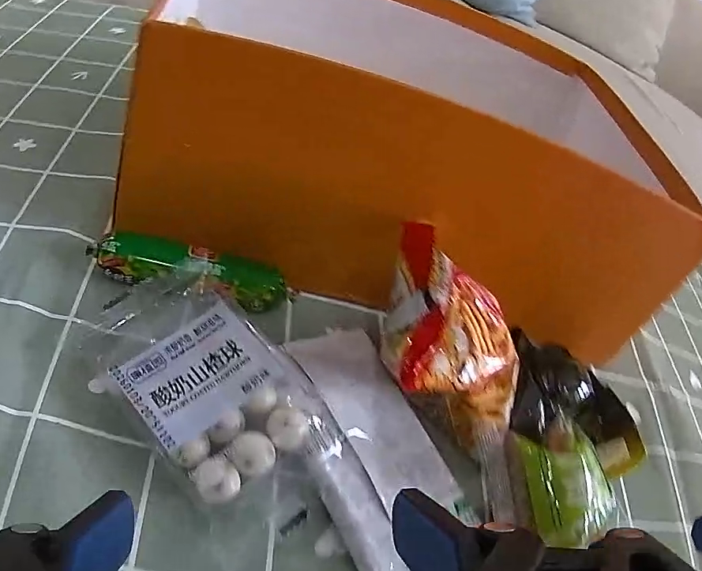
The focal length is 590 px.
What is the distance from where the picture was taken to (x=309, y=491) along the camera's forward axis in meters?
0.209

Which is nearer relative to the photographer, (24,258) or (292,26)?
(24,258)

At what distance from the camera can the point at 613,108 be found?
0.374 meters

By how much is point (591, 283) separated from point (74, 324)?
0.792 ft

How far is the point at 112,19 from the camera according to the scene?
447mm

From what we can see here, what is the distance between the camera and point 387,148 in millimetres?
228

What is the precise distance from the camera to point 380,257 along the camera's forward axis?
0.266m

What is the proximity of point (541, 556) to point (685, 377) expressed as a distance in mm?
349

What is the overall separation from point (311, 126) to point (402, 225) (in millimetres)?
60

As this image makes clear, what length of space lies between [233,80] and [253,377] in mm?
109

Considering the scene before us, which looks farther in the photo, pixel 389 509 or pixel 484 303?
pixel 484 303

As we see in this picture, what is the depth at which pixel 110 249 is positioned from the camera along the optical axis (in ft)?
0.765

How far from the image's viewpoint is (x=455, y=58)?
16.07 inches

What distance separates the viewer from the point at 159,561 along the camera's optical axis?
0.557 ft

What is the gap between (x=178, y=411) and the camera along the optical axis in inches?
7.63

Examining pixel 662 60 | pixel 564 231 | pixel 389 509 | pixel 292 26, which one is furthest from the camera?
pixel 662 60

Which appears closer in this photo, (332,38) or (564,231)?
(564,231)

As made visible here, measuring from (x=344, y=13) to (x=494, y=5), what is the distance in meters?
0.644

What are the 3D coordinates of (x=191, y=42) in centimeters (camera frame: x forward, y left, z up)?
(19.3, 5.4, 8.8)

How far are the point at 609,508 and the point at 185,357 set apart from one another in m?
0.176

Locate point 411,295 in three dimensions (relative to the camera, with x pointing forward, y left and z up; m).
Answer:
(0.234, -0.024, -0.004)

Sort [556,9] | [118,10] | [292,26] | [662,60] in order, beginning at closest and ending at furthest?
[292,26] < [118,10] < [556,9] < [662,60]

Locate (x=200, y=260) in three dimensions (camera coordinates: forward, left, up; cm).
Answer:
(24.1, 6.2, 1.1)
